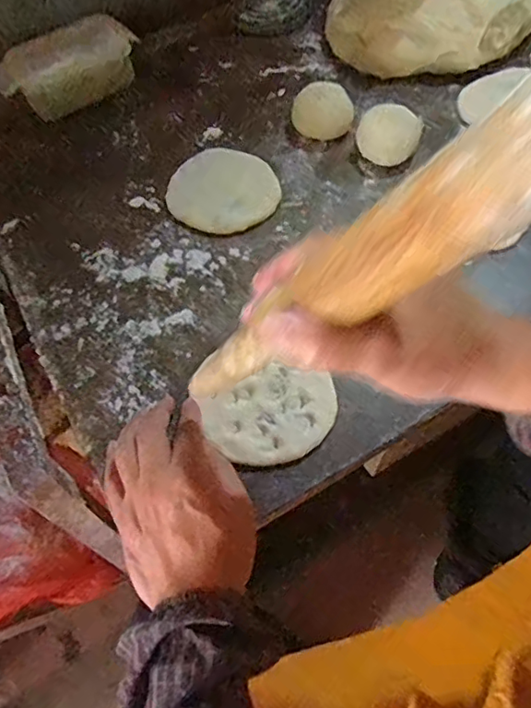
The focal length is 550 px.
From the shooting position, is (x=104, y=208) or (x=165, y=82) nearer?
(x=104, y=208)

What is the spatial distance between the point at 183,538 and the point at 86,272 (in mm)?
281

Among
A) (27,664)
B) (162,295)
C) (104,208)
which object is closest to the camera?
(162,295)

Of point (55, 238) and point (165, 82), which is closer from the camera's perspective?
point (55, 238)

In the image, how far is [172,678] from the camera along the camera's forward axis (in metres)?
0.314

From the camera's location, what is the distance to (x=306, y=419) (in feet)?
1.406

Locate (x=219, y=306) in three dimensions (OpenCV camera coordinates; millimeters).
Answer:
(-41, -42, 491)

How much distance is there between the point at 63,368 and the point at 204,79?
0.398 meters

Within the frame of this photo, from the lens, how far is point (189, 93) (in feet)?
2.106

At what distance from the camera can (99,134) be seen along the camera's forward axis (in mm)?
617

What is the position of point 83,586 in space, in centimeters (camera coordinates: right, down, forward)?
(-18.4, 23.4, 56.2)

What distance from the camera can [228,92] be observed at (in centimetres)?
64.1

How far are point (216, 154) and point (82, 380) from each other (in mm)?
278

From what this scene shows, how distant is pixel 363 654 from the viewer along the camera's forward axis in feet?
1.709

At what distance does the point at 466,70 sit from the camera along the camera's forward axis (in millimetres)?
613

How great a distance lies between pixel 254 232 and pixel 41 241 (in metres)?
0.211

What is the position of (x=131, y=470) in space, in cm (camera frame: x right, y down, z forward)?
(-9.3, 8.0, 38.3)

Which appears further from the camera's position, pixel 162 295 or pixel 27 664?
pixel 27 664

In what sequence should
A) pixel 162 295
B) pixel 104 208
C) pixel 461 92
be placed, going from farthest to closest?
pixel 461 92 > pixel 104 208 > pixel 162 295

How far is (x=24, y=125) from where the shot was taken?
2.060 ft

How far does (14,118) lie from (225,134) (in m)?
0.247

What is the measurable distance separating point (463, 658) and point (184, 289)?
16.40 inches

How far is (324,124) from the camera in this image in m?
0.581
